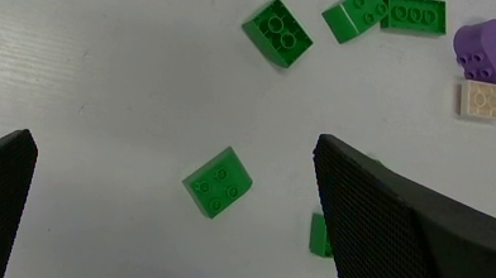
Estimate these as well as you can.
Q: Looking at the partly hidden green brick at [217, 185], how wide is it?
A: Looks like 4.3 cm.
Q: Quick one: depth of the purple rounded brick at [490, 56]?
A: Estimated at 43.6 cm.
